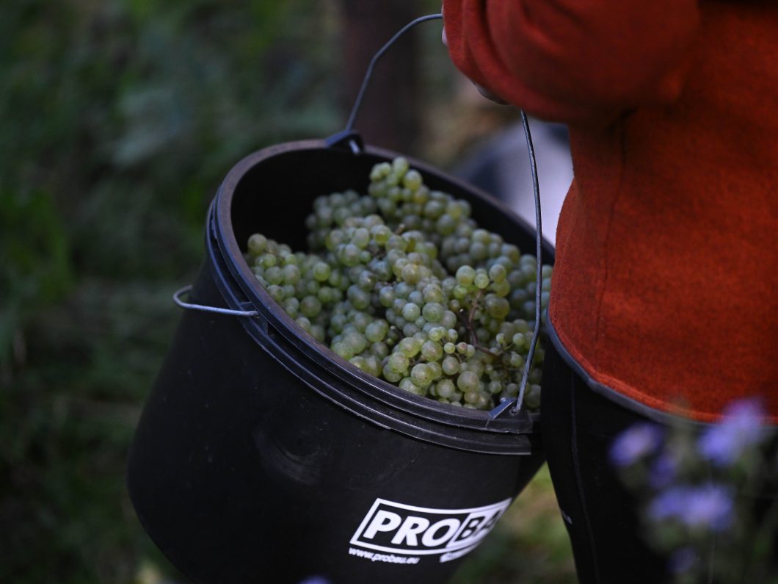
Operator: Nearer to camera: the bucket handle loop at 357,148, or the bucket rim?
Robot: the bucket rim
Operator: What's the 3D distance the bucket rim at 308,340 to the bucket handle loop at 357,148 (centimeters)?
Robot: 30.1 cm
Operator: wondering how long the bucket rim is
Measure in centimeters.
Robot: 29.0 cm
